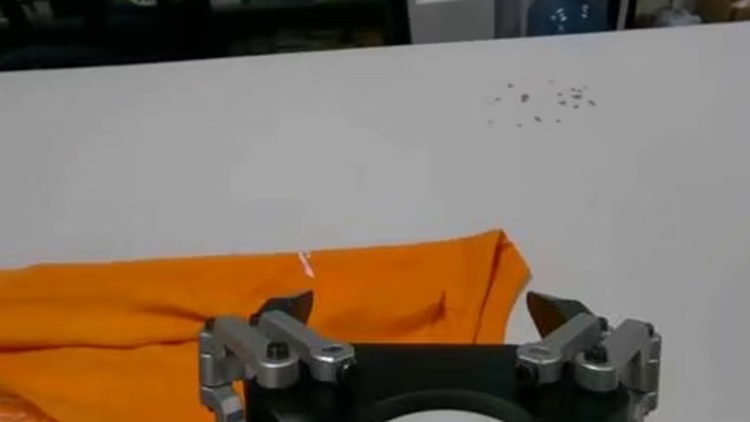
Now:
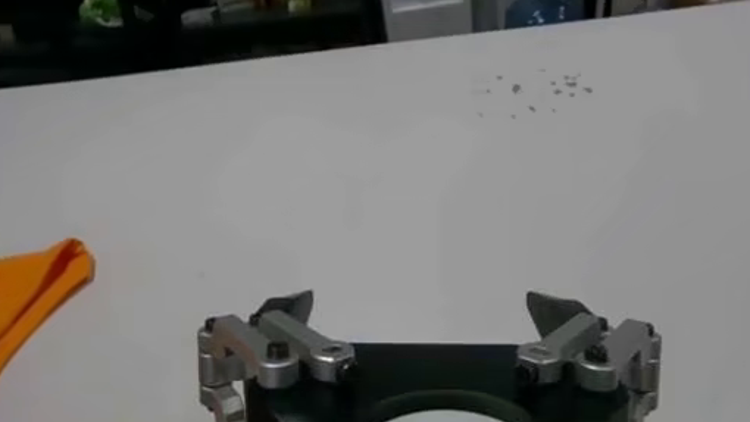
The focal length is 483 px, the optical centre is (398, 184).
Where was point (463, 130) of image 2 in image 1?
[475, 135]
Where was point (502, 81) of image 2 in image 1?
[513, 90]
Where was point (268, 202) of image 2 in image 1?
[294, 193]
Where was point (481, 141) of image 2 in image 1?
[491, 147]
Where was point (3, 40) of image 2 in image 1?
[41, 14]
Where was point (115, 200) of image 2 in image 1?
[157, 183]
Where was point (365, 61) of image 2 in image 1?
[388, 62]
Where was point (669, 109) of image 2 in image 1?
[668, 127]
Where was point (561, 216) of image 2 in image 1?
[557, 222]
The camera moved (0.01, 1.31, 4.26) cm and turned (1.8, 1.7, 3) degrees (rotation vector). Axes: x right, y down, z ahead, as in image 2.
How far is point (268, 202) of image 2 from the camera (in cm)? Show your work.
Same point in image 1: (294, 193)
Lens distortion: small
Without the rotation = (294, 193) rotated by (-1.8, -1.7, -3) degrees = (280, 214)
Parallax in x = 280 − 268 = 12 px
Pixels from centre = 280 − 398 = -118 px
Depth = (focal length × move right − pixels from centre × move ahead) / parallax = (483 × 0.01 − (-118) × 4.26) / 12 = (4.83 − (-502.68)) / 12 = 507.51 / 12 = 42.3 cm
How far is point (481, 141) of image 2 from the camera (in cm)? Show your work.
Same point in image 1: (491, 147)
Lens distortion: small
Without the rotation = (491, 147) rotated by (-1.8, -1.7, -3) degrees = (474, 158)
Parallax in y = 158 − 141 = 17 px
Pixels from centre = 158 − 184 = -26 px
Depth = (focal length × move down − pixels from centre × move ahead) / parallax = (483 × 1.31 − (-26) × 4.26) / 17 = (632.73 − (-110.76)) / 17 = 743.49 / 17 = 43.7 cm
